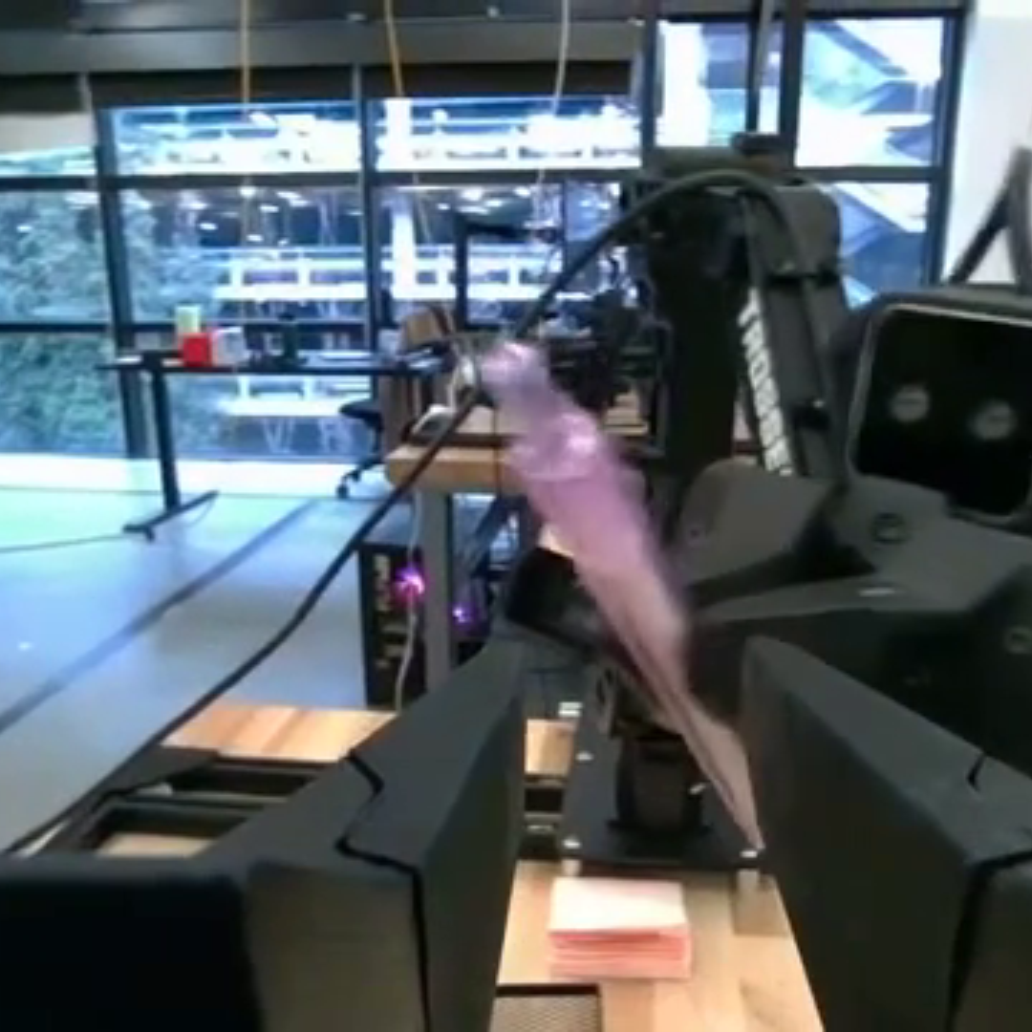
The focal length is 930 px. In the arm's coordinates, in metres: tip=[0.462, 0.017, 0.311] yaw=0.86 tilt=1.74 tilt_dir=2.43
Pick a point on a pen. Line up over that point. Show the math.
Pen: at (609, 560)
Where the gripper would land: (642, 687)
Offset right in the image ≈ -0.004 m
Offset up in the image ≈ 0.005 m
Image right, in the arm's axes = (cos(yaw), sin(yaw)) = (cos(0.86), sin(0.86)) = (0.652, 0.758)
Image up, in the arm's axes = (-sin(yaw), cos(yaw)) = (-0.758, 0.652)
Move = offset right · image right + offset up · image up = -0.004 · (0.652, 0.758) + 0.005 · (-0.758, 0.652) = (-0.006, 0.000) m
New position = tip + move = (0.462, 0.017) + (-0.006, 0.000) = (0.456, 0.017) m
Distance to move = √((-0.006)² + 0.000²) = 0.006 m
Lined up before the move (within 0.02 m)? 0.006 < 0.02, so yes
